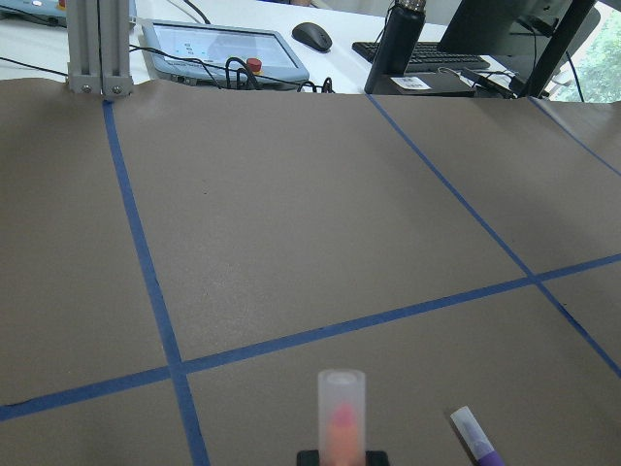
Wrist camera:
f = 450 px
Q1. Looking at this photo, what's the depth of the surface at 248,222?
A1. Roughly 44.9 cm.

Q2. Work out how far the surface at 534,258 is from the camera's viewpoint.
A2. 53.5 cm from the camera.

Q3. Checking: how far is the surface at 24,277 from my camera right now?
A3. Maybe 34.2 cm.

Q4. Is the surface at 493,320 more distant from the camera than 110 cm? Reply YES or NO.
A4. NO.

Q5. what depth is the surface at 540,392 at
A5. The depth is 39.4 cm.

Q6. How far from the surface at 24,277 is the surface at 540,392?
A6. It's about 43.6 cm.

